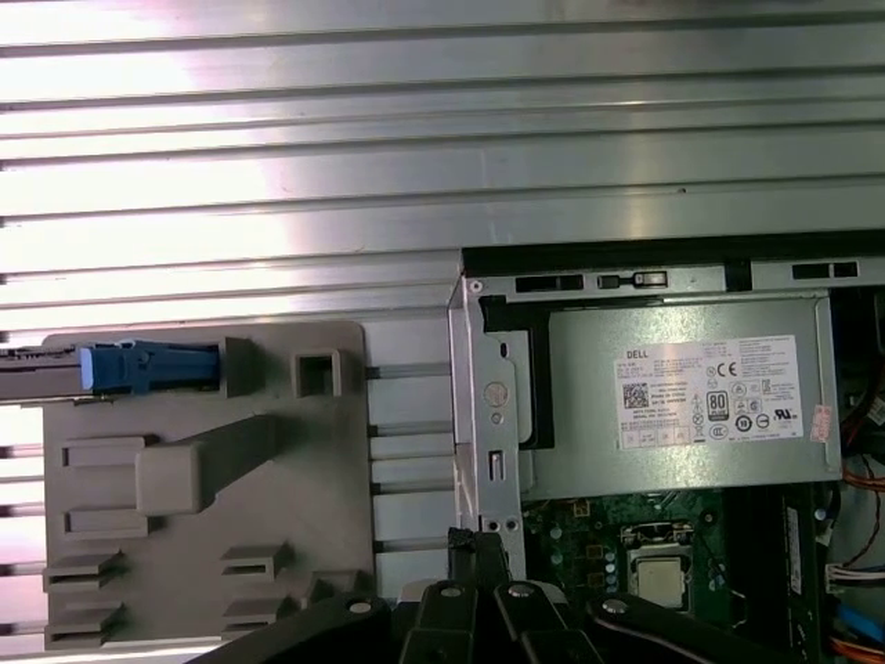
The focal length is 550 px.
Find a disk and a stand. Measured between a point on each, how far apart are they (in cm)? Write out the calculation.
Disk: at (145, 368), depth ~ 24.9 cm
Stand: at (180, 526), depth ~ 36.5 cm
Difference in the image plane ~ 11.9 cm
Depth difference = 36.5 - 24.9 = 11.6 cm
Straight-line distance = sqrt(difference in the image plane**2 + depth difference**2) = sqrt(11.9**2 + 11.6**2) = 16.6 cm
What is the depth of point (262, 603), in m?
0.356
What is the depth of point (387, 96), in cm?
38.6
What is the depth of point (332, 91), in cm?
38.5
